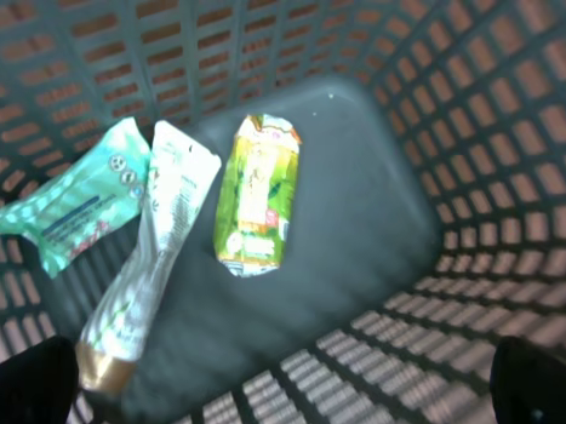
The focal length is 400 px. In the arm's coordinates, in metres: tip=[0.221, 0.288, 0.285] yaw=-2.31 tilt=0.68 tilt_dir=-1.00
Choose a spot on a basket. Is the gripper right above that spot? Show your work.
Basket: pixel (472, 107)
Spot straight below the gripper: (213, 314)
Error right in the image ≈ 0.186 m
Error up in the image ≈ 0.161 m
Image right, in the arm's axes = (cos(yaw), sin(yaw)) = (cos(-2.31), sin(-2.31)) = (-0.674, -0.739)
Image up, in the arm's axes = (-sin(yaw), cos(yaw)) = (0.739, -0.674)
Move = error right × image right + error up × image up = 0.186 × (-0.674, -0.739) + 0.161 × (0.739, -0.674) = (-0.006, -0.246) m
Target = tip + move = (0.221, 0.288) + (-0.006, -0.246) = (0.215, 0.042) m
Length of the move = √((-0.006)² + (-0.246)²) = 0.246 m
Lined up (within 0.02 m)? 0.246 ≥ 0.02, so no
